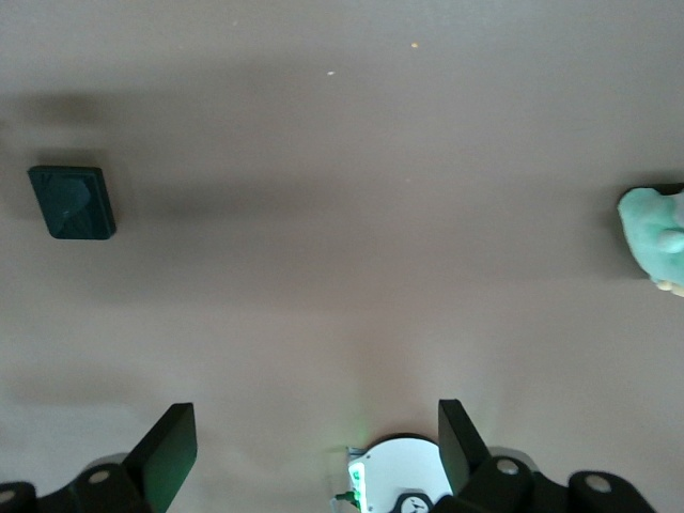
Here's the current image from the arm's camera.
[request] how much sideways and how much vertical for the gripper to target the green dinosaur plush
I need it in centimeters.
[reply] 32.7 centimeters to the right; 7.2 centimeters up
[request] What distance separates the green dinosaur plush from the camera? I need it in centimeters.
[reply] around 41.7 centimeters
